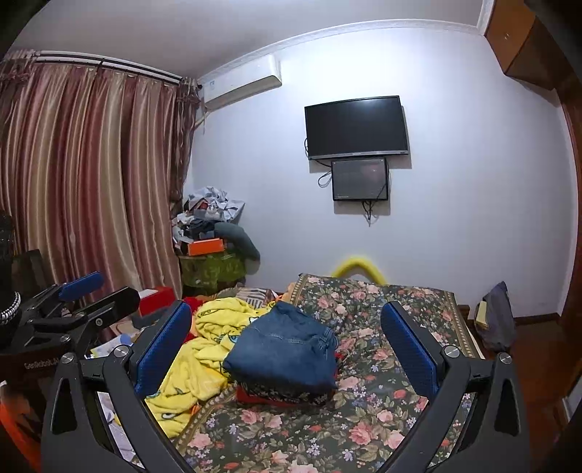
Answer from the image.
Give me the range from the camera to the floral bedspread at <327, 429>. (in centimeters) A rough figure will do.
30 centimeters
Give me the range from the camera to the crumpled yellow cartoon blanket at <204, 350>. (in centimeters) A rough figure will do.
57 centimeters
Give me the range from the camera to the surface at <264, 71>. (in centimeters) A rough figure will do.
150 centimeters
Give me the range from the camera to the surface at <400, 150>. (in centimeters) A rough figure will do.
125 centimeters
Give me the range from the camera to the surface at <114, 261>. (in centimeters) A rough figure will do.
136 centimeters
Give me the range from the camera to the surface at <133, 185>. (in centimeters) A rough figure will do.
153 centimeters
